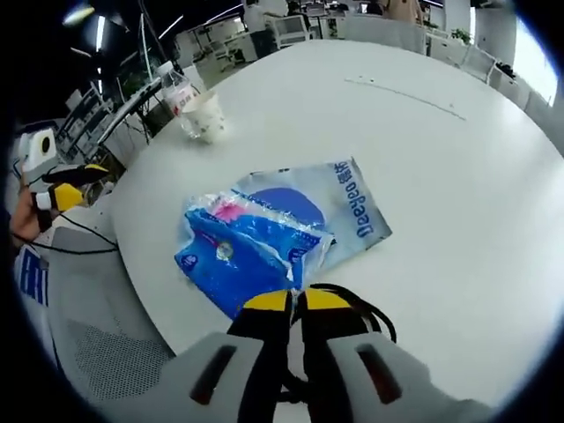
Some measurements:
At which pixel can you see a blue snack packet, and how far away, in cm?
(251, 251), 14.1 cm
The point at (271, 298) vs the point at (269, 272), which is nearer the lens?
the point at (271, 298)
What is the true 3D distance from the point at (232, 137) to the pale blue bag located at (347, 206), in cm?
around 23.4 cm
